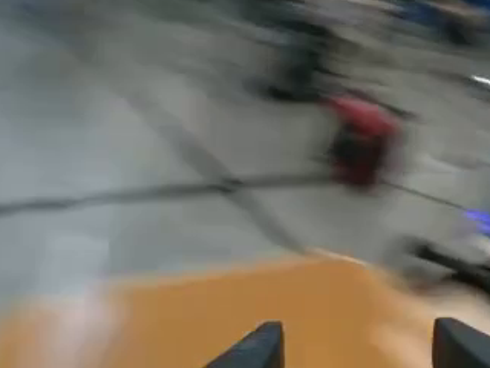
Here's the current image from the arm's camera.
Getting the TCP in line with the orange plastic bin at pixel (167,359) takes 109 mm to the left and 132 mm down.
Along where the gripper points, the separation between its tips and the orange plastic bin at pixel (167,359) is 205 mm.
